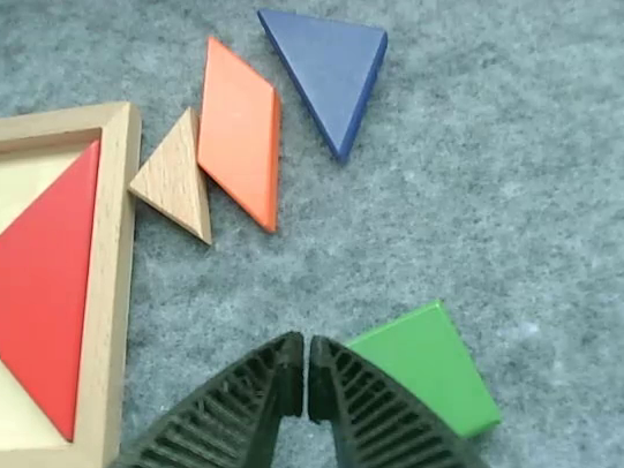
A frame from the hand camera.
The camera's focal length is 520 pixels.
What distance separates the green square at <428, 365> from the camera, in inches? Maybe 5.3 in.
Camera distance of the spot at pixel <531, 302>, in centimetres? Looks like 14.3 cm.
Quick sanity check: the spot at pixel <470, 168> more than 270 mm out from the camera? No
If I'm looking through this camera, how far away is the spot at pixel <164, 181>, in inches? Estimated at 6.7 in.
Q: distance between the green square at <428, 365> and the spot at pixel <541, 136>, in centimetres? I'd say 8.0 cm.
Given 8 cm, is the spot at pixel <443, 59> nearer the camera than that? No
